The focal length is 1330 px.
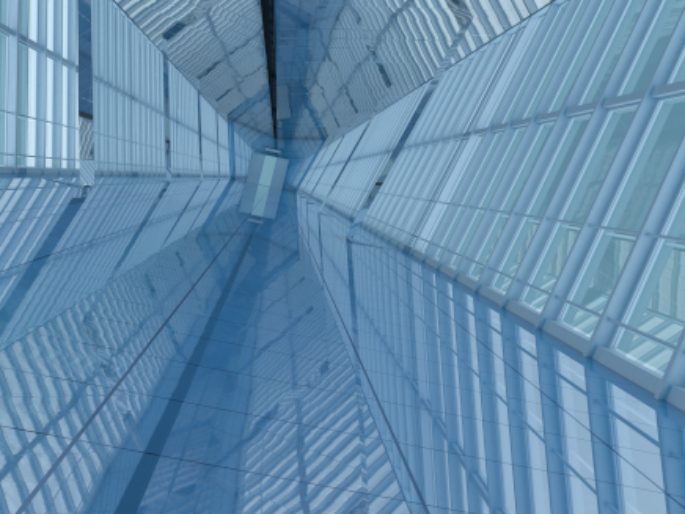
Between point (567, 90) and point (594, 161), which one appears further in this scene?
point (567, 90)

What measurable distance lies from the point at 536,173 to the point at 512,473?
11.7 meters

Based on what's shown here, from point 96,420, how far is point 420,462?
1.09 metres

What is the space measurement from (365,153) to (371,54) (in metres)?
11.1

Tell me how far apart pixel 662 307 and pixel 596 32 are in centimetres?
778

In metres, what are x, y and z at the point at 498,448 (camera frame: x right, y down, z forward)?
(0.61, 0.69, 5.64)

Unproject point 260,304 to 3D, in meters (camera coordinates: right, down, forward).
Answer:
(-0.53, 0.27, 9.59)

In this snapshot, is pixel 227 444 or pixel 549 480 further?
pixel 549 480

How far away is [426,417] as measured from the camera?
607cm

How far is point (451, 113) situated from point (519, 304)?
1132 centimetres

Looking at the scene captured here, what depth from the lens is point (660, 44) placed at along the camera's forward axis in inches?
1078

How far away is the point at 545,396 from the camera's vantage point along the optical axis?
7635 millimetres

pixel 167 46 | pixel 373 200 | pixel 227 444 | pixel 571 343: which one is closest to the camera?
pixel 227 444

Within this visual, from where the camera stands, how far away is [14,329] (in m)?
6.22

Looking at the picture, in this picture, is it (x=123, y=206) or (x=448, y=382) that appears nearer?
(x=448, y=382)

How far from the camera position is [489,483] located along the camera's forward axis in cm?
490

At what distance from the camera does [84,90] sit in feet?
83.6

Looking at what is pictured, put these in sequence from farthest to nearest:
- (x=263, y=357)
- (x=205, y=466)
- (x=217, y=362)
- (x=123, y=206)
(x=123, y=206) > (x=263, y=357) > (x=217, y=362) > (x=205, y=466)

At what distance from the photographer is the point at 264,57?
115 feet

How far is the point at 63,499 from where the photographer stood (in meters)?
3.64

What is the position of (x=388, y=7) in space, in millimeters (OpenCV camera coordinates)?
(718, -4124, 23601)

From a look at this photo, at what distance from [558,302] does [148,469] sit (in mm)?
8894

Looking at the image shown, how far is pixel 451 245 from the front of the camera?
67.8 ft
